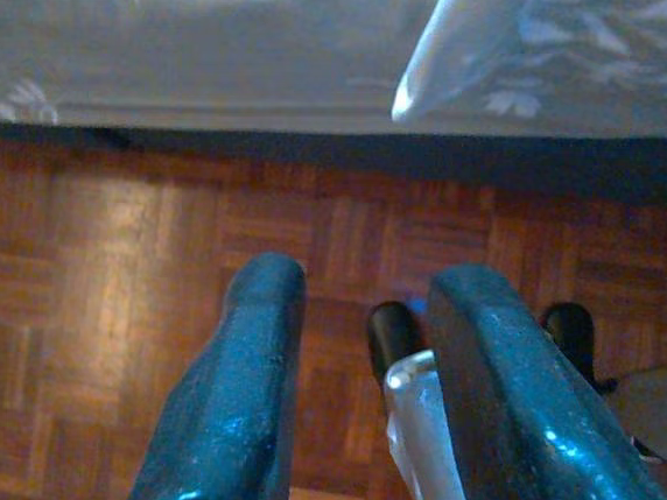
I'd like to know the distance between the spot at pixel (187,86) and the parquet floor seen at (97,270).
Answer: 0.426 m.
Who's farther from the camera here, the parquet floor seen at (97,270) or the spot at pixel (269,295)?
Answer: The parquet floor seen at (97,270).
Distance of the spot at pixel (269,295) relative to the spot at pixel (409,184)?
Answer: 0.602 m.
